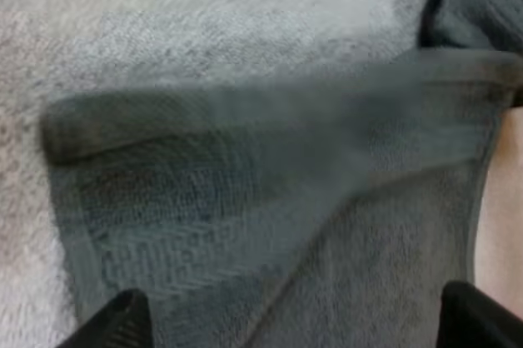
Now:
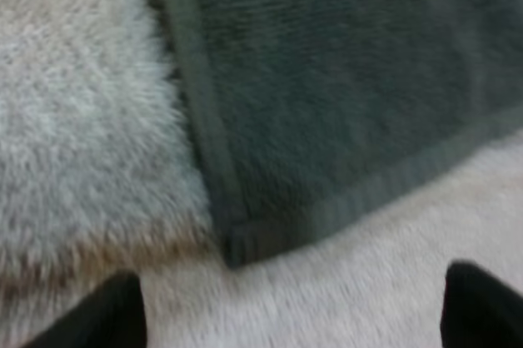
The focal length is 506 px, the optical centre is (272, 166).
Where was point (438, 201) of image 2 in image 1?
out of view
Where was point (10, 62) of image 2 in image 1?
out of view
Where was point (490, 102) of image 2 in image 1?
out of view
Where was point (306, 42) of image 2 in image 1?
out of view
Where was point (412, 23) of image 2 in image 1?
out of view
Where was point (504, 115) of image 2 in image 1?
out of view
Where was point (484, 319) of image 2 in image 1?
on the gripper
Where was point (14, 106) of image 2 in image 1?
out of view
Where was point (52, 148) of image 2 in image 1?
out of view
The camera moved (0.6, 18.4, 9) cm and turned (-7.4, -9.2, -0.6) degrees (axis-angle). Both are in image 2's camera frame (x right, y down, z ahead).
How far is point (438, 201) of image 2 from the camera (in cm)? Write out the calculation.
Same point in image 1: out of view, so can't triangulate
Depth ≈ 20.6 cm
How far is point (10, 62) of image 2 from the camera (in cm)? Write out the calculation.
Same point in image 1: out of view, so can't triangulate
Depth ≈ 10.7 cm
